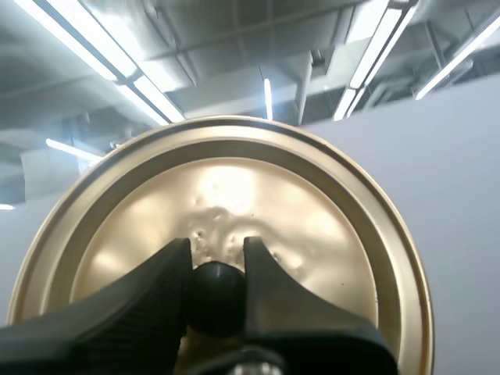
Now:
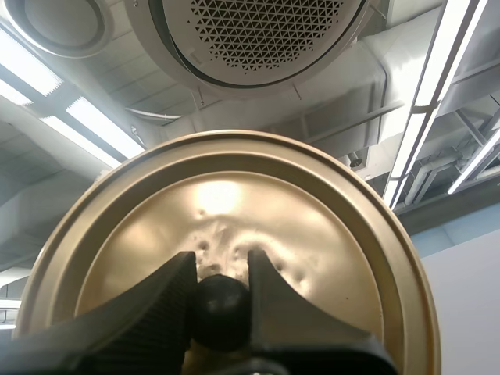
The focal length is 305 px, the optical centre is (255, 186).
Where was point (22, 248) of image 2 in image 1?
out of view
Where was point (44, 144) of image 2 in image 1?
out of view
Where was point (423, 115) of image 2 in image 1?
[399, 12]
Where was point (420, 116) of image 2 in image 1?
[396, 13]
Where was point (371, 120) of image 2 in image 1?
[343, 10]
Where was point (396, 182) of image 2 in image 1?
[353, 92]
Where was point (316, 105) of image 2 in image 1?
out of view
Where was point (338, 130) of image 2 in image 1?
[306, 17]
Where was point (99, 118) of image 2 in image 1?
out of view
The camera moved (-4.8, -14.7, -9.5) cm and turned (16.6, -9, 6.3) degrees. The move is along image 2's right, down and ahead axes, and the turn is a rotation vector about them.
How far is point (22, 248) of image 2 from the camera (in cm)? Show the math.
In image 1: out of view, so can't triangulate
Depth by eye: about 250.9 cm
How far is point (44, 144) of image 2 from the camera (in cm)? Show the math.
In image 1: out of view, so can't triangulate
Depth by eye: about 169.6 cm
